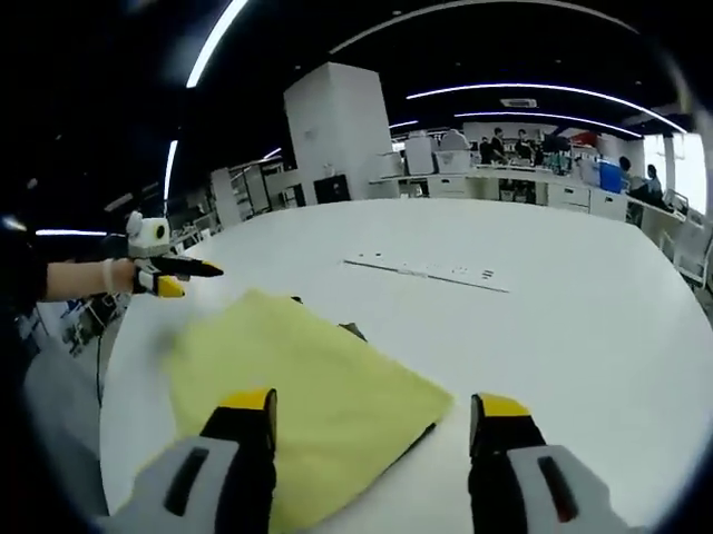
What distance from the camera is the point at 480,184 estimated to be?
88.47 inches

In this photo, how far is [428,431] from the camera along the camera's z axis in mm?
140

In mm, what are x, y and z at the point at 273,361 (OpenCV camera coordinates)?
(-101, 81, 222)

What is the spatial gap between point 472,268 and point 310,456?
0.321m

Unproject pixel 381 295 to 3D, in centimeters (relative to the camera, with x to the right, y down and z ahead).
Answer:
(1.6, 1.6, 31.6)

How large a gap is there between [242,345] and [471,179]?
2335mm

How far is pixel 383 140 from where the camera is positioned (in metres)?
2.738

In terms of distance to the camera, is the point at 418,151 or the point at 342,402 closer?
the point at 342,402

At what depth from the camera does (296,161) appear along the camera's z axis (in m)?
2.866

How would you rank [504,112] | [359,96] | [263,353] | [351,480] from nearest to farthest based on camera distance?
[351,480] → [263,353] → [359,96] → [504,112]

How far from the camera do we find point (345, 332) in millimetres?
248

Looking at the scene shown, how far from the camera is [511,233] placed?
0.444 metres

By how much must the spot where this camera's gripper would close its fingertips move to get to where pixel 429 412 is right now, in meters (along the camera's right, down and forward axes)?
(0.031, 0.037, 0.019)

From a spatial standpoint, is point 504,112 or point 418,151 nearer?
point 418,151

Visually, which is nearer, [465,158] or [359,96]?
[465,158]

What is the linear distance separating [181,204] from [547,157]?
27.328 feet

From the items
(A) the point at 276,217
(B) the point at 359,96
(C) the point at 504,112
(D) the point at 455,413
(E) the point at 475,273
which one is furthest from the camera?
(C) the point at 504,112

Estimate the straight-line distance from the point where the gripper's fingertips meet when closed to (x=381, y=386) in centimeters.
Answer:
5.3

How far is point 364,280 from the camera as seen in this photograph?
1.183 feet

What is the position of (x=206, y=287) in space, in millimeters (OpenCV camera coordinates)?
(-404, 10, 481)

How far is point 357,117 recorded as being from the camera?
7.688 feet

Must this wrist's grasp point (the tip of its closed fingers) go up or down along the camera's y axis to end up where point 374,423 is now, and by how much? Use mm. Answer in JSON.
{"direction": "down", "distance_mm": 44}

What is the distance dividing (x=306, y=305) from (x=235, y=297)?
181 millimetres

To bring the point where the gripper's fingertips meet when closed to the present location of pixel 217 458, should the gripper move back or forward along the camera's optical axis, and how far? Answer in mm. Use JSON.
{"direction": "back", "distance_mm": 81}

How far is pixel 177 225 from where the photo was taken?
404.5 centimetres

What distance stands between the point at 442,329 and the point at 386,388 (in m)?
0.095

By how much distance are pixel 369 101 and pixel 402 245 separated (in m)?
3.024
